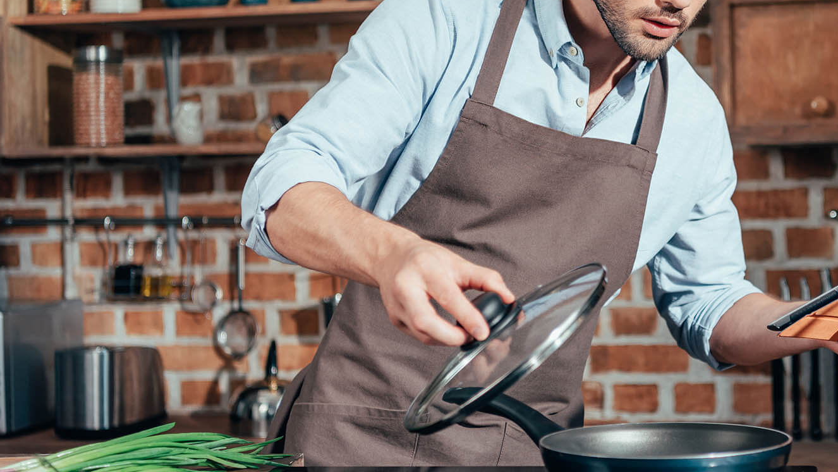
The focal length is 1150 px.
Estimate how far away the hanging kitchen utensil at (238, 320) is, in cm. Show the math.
Edge pixels: (236, 240), (236, 361)
Real size ~ 29.3 cm
Size in pixels = 361 - 240 = 121 px
Depth = focal length * real size / size in pixels = 1150 * 29.3 / 121 = 278.5 cm
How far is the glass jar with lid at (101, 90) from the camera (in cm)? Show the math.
Edge pixels: (96, 45), (97, 147)
Real size ~ 24.1 cm
Size in pixels = sqrt((97 - 96)**2 + (147 - 45)**2) = 102 px
Depth = focal length * real size / size in pixels = 1150 * 24.1 / 102 = 271.7 cm
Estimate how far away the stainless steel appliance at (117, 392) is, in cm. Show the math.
Edge pixels: (55, 392), (165, 392)
Real size ~ 24.6 cm
Size in pixels = 165 - 55 = 110 px
Depth = focal length * real size / size in pixels = 1150 * 24.6 / 110 = 257.2 cm
